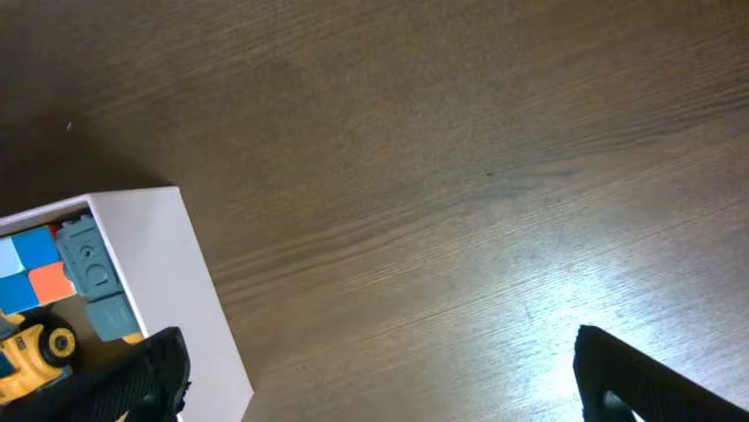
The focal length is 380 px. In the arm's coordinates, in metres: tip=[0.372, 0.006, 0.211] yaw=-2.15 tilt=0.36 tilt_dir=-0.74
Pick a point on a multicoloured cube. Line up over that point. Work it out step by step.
Multicoloured cube: pixel (35, 283)
Where the gripper would land: (357, 232)
Gap right in the picture ≈ -0.217 m
Gap up in the picture ≈ -0.026 m
Picture right, in the arm's axes = (cos(yaw), sin(yaw)) = (cos(-2.15), sin(-2.15)) = (-0.547, -0.837)
Picture up, in the arm's axes = (-sin(yaw), cos(yaw)) = (0.837, -0.547)
Move = gap right × picture right + gap up × picture up = -0.217 × (-0.547, -0.837) + (-0.026) × (0.837, -0.547) = (0.097, 0.196) m
New position = tip + move = (0.372, 0.006) + (0.097, 0.196) = (0.469, 0.202) m
Distance to move = √(0.097² + 0.196²) = 0.219 m
Already lined up (within 0.02 m)? 0.219 ≥ 0.02, so no
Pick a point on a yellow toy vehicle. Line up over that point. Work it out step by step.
Yellow toy vehicle: pixel (38, 351)
Where the gripper would land: (357, 232)
Gap right in the picture ≈ -0.231 m
Gap up in the picture ≈ -0.081 m
Picture right, in the arm's axes = (cos(yaw), sin(yaw)) = (cos(-2.15), sin(-2.15)) = (-0.547, -0.837)
Picture up, in the arm's axes = (-sin(yaw), cos(yaw)) = (0.837, -0.547)
Move = gap right × picture right + gap up × picture up = -0.231 × (-0.547, -0.837) + (-0.081) × (0.837, -0.547) = (0.059, 0.238) m
New position = tip + move = (0.372, 0.006) + (0.059, 0.238) = (0.431, 0.244) m
Distance to move = √(0.059² + 0.238²) = 0.245 m
Already lined up (within 0.02 m)? 0.245 ≥ 0.02, so no
